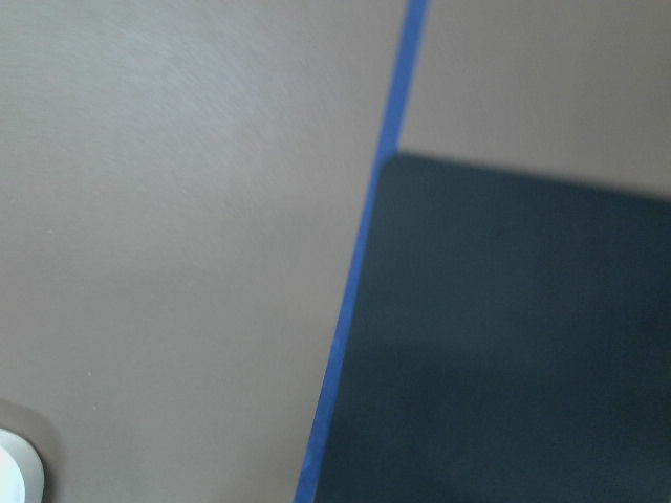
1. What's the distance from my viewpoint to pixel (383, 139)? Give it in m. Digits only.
0.237
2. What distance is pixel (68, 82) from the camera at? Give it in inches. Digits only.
10.2
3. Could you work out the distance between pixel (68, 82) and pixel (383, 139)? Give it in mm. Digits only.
173
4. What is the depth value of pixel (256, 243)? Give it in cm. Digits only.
25.0
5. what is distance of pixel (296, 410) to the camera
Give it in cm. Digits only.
25.1
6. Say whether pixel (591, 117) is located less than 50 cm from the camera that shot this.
yes
